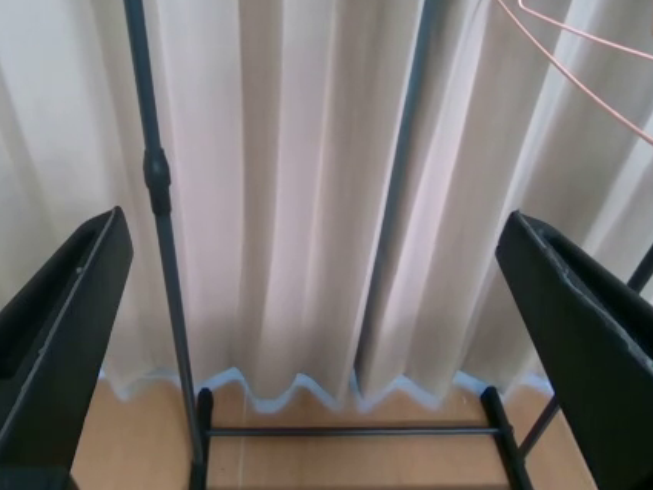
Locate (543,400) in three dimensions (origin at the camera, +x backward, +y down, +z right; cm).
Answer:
(-142.6, 42.6, 59.1)

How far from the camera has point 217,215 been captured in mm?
967

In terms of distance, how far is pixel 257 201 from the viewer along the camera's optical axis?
93.3 cm

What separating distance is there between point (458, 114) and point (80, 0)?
611mm

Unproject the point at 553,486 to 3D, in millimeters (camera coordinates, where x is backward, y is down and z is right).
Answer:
(-1232, 573, 537)

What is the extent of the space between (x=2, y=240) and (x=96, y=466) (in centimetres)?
58.7

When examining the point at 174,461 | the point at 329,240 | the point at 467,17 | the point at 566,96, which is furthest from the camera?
the point at 174,461

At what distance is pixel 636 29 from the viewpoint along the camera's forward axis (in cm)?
79.7

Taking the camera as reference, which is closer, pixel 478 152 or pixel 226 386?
pixel 478 152

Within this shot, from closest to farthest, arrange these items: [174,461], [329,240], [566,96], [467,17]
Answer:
[467,17] < [566,96] < [329,240] < [174,461]

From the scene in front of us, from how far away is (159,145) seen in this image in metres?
0.617

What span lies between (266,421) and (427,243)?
0.637 metres

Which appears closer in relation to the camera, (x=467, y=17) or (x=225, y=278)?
(x=467, y=17)

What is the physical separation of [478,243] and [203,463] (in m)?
0.803

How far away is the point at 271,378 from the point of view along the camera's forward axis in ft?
4.152

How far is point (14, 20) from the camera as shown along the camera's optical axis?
69.0 cm

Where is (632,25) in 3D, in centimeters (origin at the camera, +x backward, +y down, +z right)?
(-79.7, -33.0, 45.6)

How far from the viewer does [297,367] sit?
4.300 feet

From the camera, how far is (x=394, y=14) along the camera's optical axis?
72.3cm

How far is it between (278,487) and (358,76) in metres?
0.925

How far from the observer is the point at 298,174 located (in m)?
0.908

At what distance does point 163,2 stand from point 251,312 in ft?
2.156

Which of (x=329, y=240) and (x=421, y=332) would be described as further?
(x=421, y=332)
